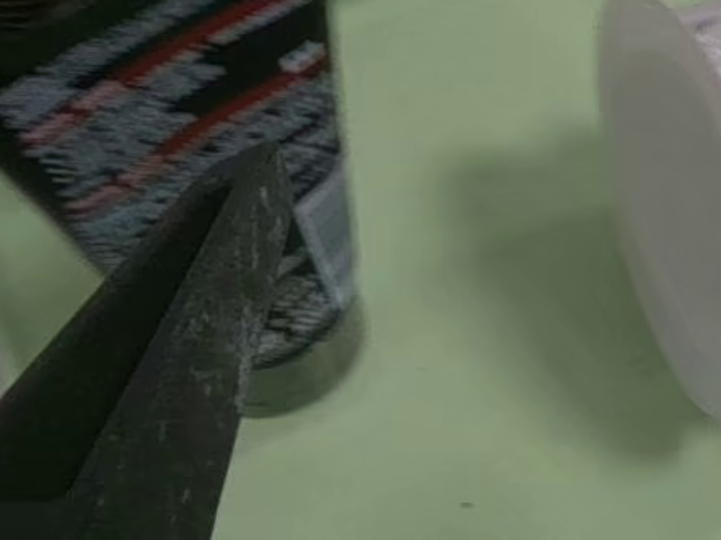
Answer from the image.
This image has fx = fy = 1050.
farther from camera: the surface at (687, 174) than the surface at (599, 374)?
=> Nope
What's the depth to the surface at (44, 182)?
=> Roughly 0.200 m
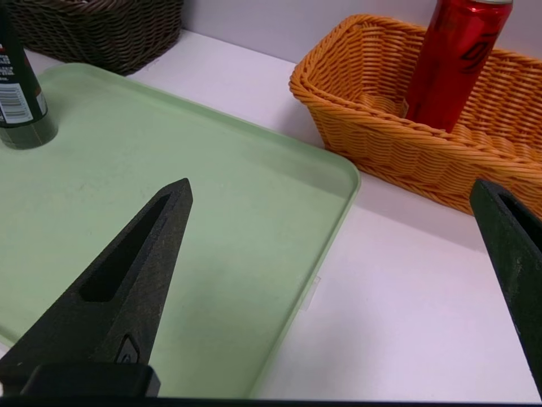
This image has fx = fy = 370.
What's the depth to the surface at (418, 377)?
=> Roughly 0.229 m
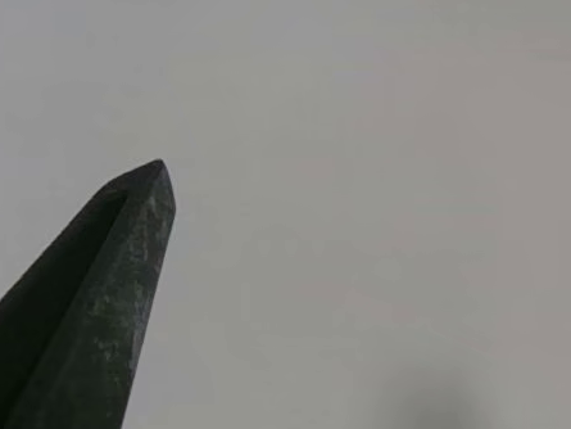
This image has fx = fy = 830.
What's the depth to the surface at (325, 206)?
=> Roughly 0.250 m
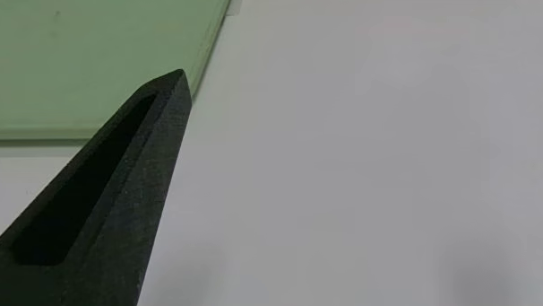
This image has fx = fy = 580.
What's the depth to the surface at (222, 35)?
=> Roughly 0.332 m
